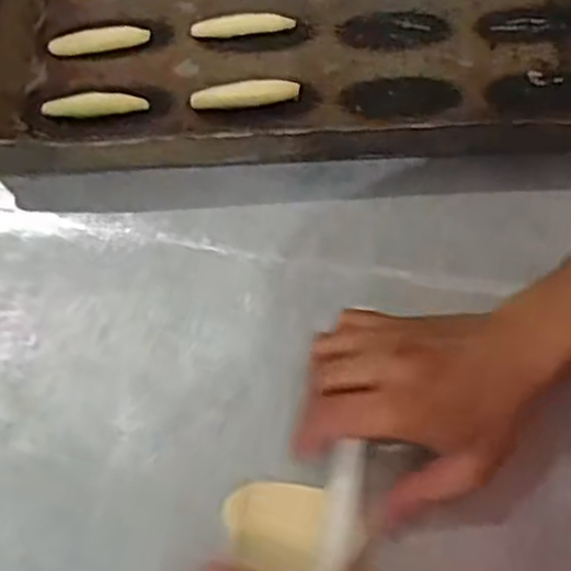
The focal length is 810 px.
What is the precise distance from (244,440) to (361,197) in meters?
0.18

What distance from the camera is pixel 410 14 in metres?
0.62

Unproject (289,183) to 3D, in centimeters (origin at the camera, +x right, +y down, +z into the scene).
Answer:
(0.4, -7.6, 58.7)

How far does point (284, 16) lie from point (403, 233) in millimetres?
199

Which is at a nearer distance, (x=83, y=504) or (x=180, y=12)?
(x=83, y=504)

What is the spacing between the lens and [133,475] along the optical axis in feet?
1.76

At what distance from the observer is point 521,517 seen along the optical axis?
51.8 centimetres

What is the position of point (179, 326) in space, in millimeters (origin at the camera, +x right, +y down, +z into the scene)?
(-71, 25, 561)

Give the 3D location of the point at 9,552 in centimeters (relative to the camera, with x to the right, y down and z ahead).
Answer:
(-16.4, 15.5, 52.9)

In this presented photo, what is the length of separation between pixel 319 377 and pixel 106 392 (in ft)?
0.48

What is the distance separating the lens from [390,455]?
537 millimetres

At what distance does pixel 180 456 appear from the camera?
0.54 meters

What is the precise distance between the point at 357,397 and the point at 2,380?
0.772 ft

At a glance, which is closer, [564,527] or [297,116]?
[564,527]

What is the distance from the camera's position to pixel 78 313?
0.57 meters

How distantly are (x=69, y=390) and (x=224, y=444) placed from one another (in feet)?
0.35

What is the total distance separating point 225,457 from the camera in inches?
21.30

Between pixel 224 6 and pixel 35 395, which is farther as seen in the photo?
pixel 224 6

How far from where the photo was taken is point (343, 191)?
0.58 metres

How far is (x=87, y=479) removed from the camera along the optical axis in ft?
1.76

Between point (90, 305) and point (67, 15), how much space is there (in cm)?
23.3
